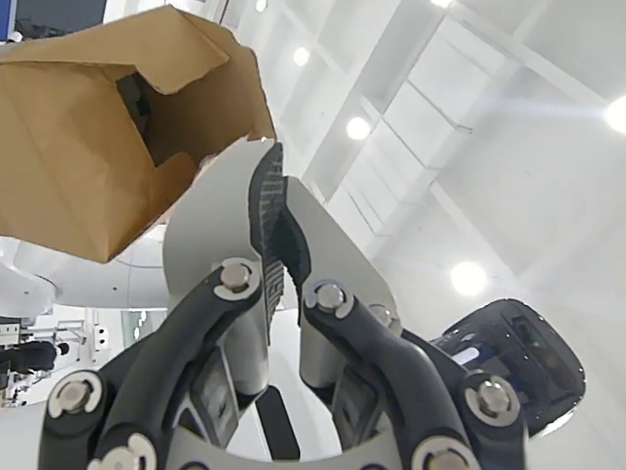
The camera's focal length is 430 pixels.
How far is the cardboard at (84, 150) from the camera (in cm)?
15.4
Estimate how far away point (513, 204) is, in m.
6.40
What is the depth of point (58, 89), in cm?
14.7
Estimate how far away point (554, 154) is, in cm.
607.1
